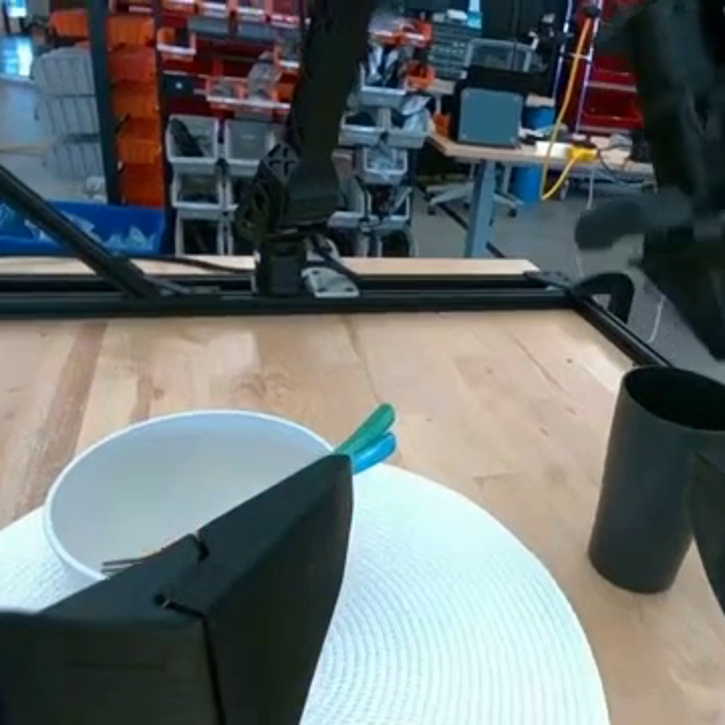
Turning the photo 90 degrees so its right edge becomes the bottom, would the cup be below or above the gripper?
Answer:
below
To drop the cup out of the shot soonest, which way should the camera pan, left or right?
Answer:
left
